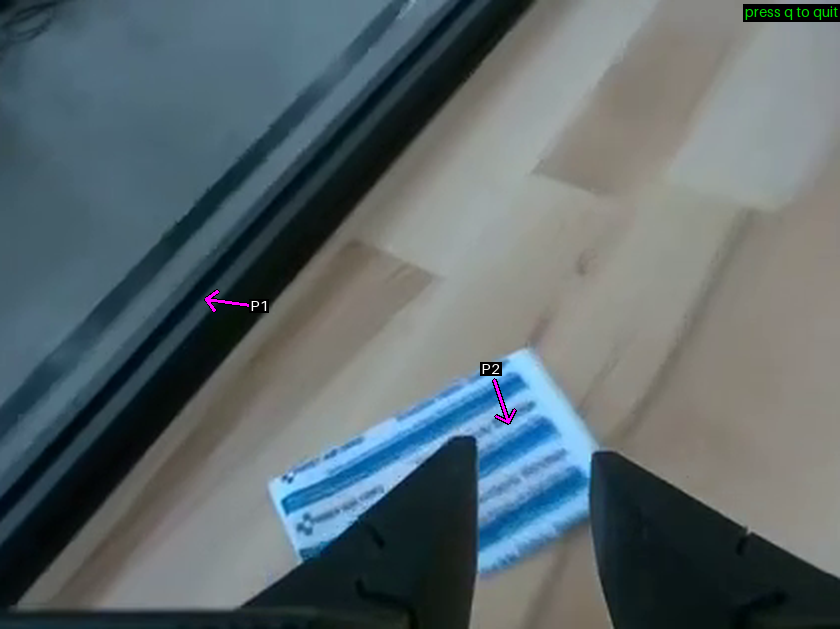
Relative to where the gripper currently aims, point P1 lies 102 millimetres to the left and 0 millimetres up.
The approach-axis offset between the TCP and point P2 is 76 millimetres.
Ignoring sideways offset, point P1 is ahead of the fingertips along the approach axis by 120 millimetres.
